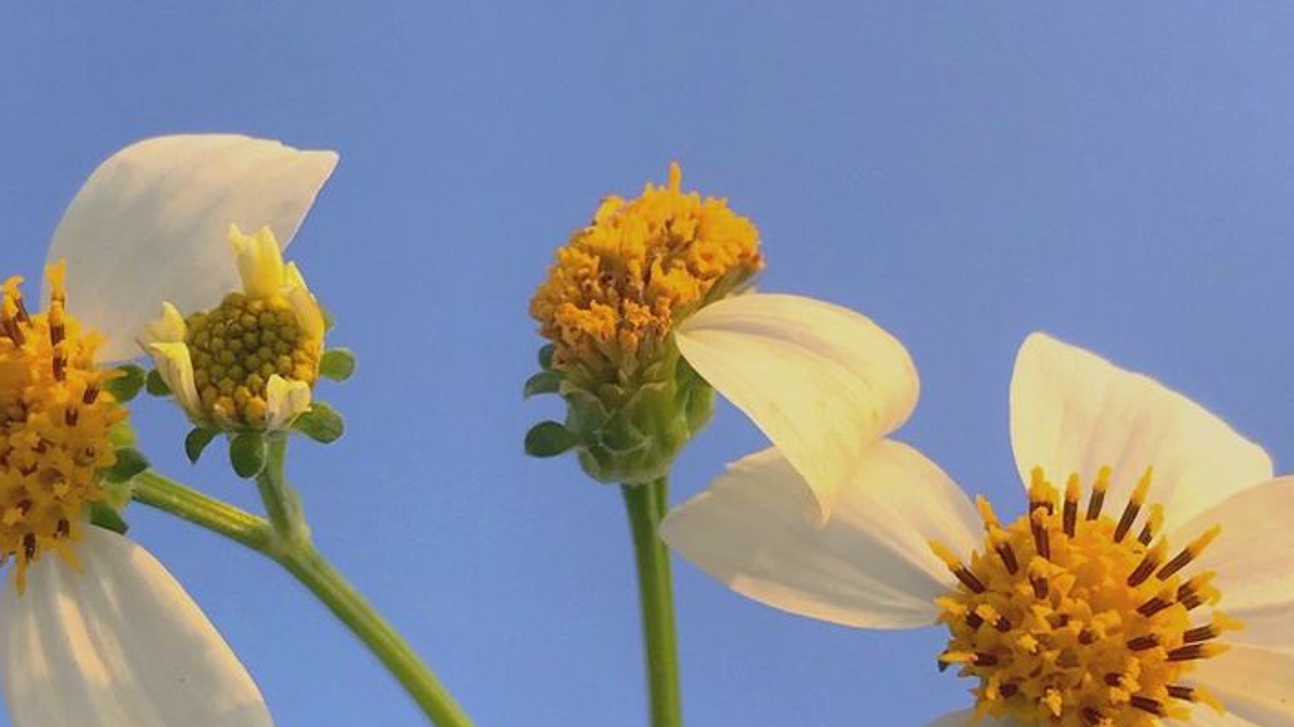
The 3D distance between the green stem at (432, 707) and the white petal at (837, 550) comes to 1.6 cm.
